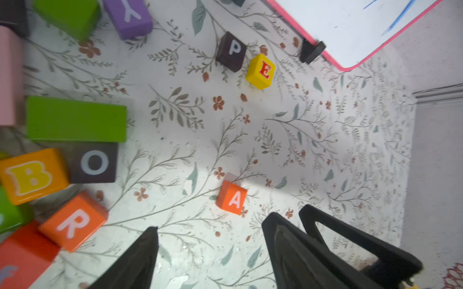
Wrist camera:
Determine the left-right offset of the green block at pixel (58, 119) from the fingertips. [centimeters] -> Left: 12.2 centimetres.
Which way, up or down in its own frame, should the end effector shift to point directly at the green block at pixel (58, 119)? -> Up.
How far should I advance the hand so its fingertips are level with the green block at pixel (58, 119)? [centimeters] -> 5.4 centimetres.
